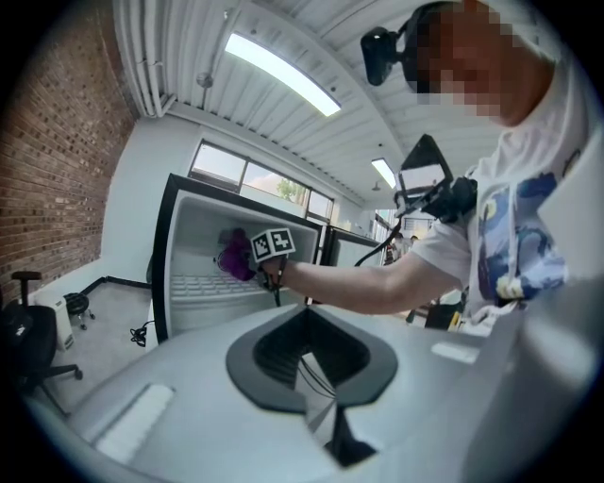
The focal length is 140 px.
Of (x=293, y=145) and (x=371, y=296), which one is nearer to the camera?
(x=371, y=296)

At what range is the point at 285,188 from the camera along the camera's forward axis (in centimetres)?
303.3

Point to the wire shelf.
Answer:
(203, 283)

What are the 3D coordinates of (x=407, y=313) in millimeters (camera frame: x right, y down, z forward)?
(804, 595, 894)

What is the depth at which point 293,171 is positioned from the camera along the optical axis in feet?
9.04

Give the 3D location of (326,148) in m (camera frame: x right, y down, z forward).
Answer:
(0.375, -1.552, 2.219)

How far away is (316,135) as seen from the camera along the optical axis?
1.92m

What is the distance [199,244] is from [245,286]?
7.03 inches

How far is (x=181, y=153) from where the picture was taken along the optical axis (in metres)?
1.54

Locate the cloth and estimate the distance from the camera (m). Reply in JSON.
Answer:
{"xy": [232, 254], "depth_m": 0.390}

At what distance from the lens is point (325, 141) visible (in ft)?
6.71

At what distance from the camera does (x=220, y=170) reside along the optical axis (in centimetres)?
214.9

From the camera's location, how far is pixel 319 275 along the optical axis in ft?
0.97

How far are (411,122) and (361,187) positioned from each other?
2252 millimetres

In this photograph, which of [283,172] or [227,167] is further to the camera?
[283,172]

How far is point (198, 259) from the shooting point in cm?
35.1

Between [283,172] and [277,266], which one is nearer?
[277,266]

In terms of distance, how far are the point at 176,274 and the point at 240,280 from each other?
0.18 metres

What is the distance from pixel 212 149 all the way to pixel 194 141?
0.39 meters
